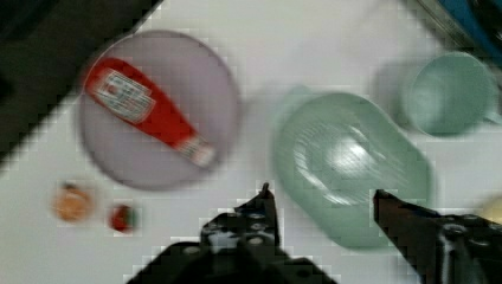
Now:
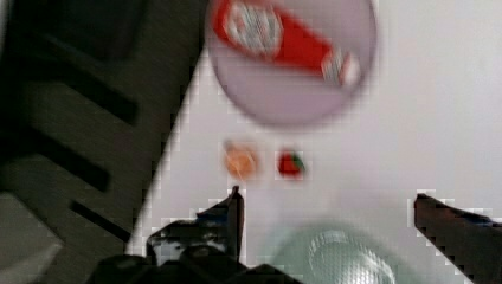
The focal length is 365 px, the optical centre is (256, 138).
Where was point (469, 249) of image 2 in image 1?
on the gripper
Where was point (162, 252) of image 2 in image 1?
on the gripper
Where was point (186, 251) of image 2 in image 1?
on the gripper
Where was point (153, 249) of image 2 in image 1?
on the gripper
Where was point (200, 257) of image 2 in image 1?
on the gripper
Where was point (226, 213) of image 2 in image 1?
on the gripper
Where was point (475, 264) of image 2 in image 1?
on the gripper
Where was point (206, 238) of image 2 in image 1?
on the gripper
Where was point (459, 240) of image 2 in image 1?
on the gripper
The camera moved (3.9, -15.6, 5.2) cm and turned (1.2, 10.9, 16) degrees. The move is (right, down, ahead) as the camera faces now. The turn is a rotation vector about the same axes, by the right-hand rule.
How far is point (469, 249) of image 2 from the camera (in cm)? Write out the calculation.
Match in image 1: it moves with the camera, so can't triangulate
Depth ≈ 12.9 cm
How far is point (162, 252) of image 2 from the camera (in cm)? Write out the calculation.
Match in image 1: it moves with the camera, so can't triangulate
Depth ≈ 10.5 cm
